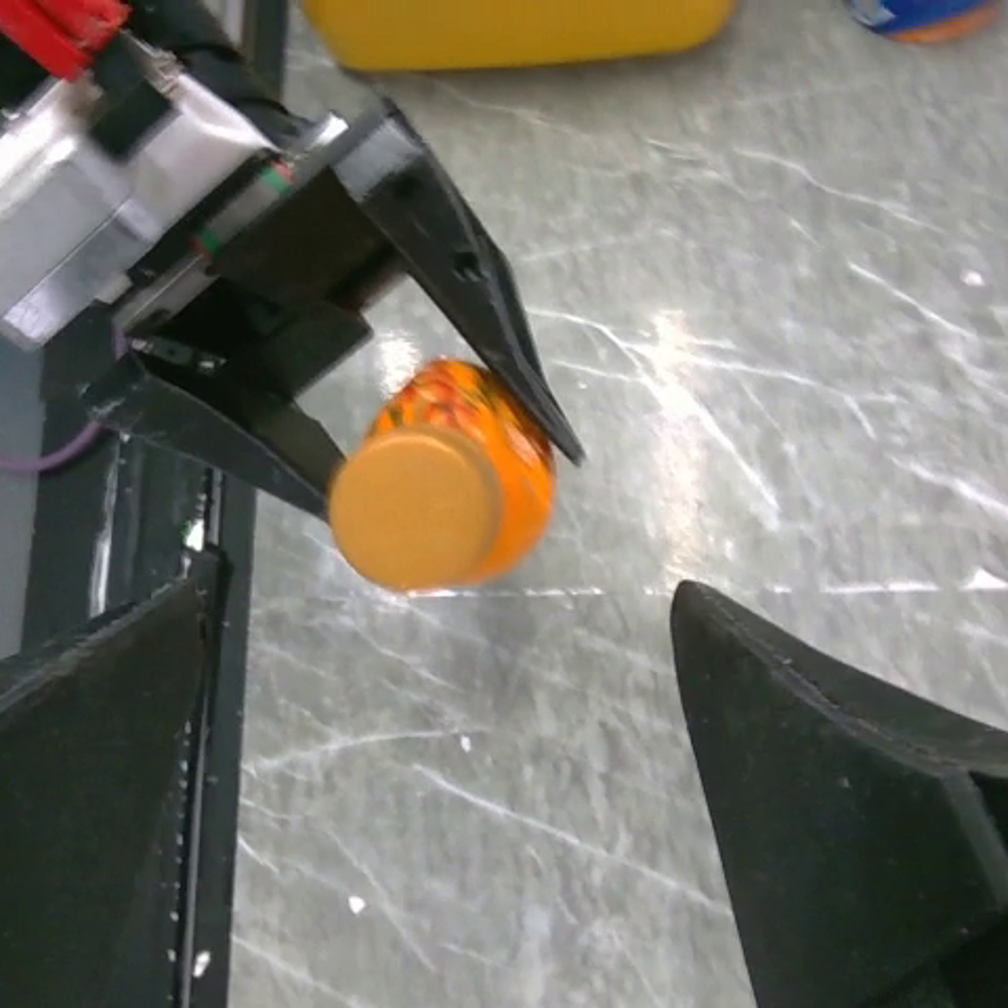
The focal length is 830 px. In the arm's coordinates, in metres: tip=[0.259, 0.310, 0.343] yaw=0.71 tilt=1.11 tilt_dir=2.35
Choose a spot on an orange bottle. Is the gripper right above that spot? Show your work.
Orange bottle: at (444, 494)
Going straight down, the gripper lands at: (545, 664)
Gap right in the picture ~ -0.004 m
Gap up in the picture ~ 0.029 m
Picture right, in the arm's axes = (cos(yaw), sin(yaw)) = (cos(0.71), sin(0.71)) = (0.758, 0.652)
Picture up, in the arm's axes = (-sin(yaw), cos(yaw)) = (-0.652, 0.758)
Move = gap right * picture right + gap up * picture up = -0.004 * (0.758, 0.652) + 0.029 * (-0.652, 0.758) = (-0.022, 0.019) m
Target = tip + move = (0.259, 0.310) + (-0.022, 0.019) = (0.237, 0.329) m
Distance to move = sqrt((-0.022)**2 + 0.019**2) = 0.029 m
Lined up (within 0.02 m)? 0.029 >= 0.02, so no
